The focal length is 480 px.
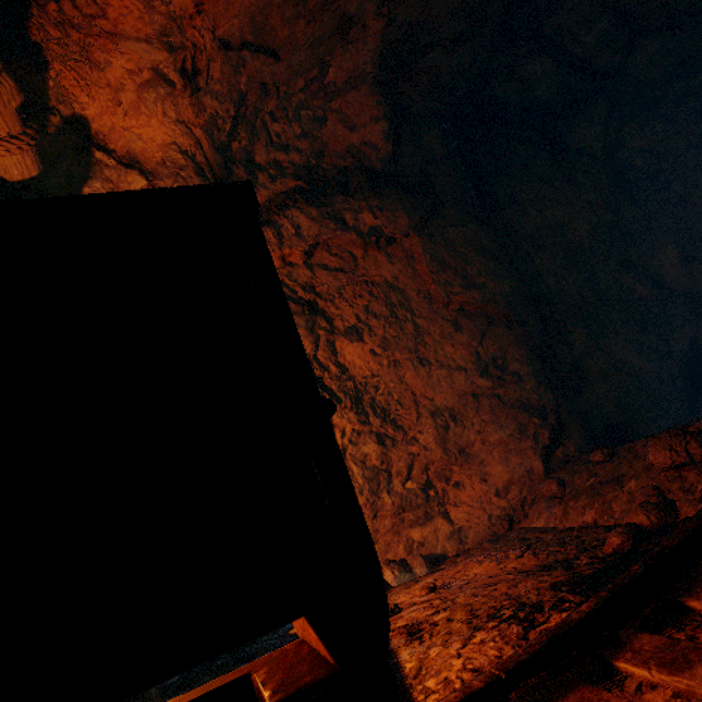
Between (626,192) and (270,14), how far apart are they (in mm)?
5117

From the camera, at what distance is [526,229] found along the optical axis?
5811 mm

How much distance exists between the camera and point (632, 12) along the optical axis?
5.34 m

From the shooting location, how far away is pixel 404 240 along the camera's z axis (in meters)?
4.98

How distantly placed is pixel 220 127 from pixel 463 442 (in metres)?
3.52

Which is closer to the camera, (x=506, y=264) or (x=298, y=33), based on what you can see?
(x=298, y=33)

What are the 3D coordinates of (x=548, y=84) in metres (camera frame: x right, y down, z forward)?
(2.37, -3.15, 6.07)

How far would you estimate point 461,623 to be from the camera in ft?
6.95

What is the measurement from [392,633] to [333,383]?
2433 millimetres

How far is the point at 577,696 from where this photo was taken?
4.57ft

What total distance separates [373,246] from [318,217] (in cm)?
61

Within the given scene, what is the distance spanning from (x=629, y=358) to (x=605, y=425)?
1.52 meters

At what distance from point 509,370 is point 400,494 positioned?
5.39ft

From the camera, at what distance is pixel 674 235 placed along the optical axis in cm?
671

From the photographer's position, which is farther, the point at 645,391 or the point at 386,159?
the point at 645,391

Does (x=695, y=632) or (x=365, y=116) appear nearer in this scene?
(x=695, y=632)

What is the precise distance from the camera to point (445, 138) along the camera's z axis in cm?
608

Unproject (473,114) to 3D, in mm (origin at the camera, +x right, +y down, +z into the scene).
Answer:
(1584, -2999, 6471)

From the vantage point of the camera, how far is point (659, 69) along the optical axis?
19.5ft

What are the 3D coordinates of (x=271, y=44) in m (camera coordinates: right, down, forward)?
(-0.65, -2.49, 4.20)

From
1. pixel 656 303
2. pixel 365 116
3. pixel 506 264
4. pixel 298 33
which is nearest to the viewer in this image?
pixel 298 33

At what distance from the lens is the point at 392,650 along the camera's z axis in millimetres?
2111

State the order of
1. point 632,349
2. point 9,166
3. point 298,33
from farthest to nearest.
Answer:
point 632,349 > point 298,33 > point 9,166
